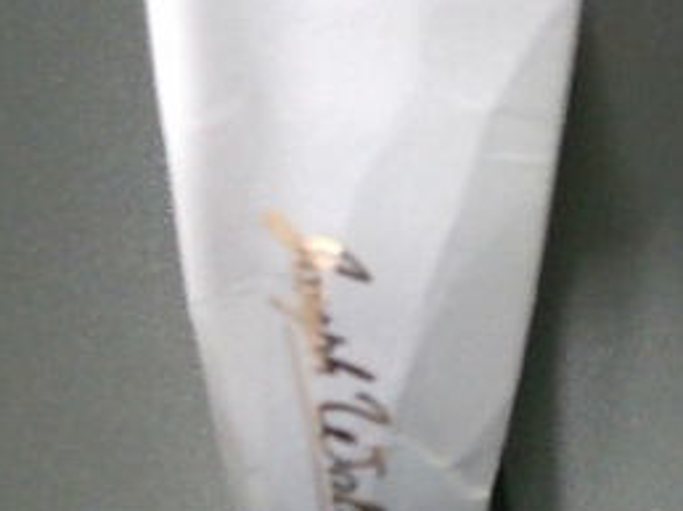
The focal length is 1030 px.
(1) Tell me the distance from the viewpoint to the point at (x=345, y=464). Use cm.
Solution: Its depth is about 11.0 cm.
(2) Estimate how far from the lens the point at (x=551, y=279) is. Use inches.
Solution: Its depth is about 7.5 in.
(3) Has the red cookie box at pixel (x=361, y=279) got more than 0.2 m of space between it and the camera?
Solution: nope
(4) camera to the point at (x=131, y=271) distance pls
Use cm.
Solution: Its depth is about 20.4 cm.
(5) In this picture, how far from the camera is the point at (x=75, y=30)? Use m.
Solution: The depth is 0.192 m.
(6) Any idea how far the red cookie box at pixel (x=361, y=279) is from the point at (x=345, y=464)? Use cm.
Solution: approx 2.0 cm
